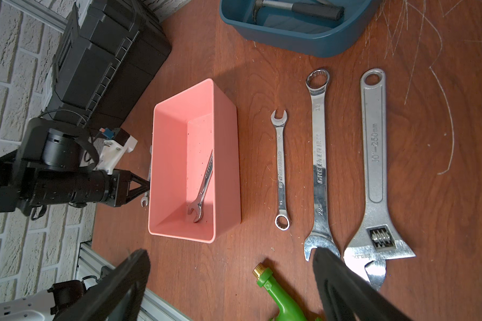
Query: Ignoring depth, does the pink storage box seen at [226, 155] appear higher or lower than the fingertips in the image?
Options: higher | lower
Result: higher
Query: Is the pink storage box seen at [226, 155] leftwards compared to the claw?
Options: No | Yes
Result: Yes
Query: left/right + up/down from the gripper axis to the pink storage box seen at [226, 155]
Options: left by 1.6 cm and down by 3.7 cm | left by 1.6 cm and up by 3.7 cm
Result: left by 1.6 cm and down by 3.7 cm
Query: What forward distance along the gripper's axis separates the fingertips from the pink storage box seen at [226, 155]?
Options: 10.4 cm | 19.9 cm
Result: 19.9 cm
